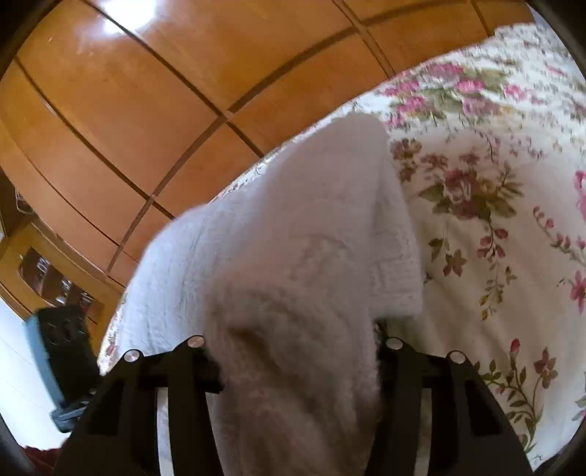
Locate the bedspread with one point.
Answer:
(494, 220)

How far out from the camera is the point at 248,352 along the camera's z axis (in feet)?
0.259

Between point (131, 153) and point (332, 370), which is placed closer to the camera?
point (332, 370)

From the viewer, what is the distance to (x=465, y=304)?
0.280ft

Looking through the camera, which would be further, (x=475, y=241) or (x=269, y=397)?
(x=475, y=241)

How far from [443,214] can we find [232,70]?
0.500 metres

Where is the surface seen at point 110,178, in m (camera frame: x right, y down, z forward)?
(-0.624, -0.224, 0.544)

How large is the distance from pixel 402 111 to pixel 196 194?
58.3 centimetres

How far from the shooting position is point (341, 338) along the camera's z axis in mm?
76

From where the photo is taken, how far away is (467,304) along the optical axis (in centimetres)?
8.4

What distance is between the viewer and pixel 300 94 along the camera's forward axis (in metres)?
0.419

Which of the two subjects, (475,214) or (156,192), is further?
(156,192)

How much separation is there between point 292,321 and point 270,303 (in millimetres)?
11

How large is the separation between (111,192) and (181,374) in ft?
2.735

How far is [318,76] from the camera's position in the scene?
387mm

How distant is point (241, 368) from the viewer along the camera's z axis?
0.246 ft

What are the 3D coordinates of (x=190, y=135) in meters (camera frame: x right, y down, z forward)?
(-0.264, -0.280, 0.484)

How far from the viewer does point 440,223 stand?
11.9cm
